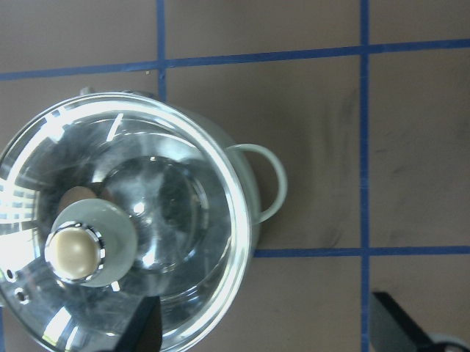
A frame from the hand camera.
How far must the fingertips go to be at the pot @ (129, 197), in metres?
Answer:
That's about 0.233 metres.
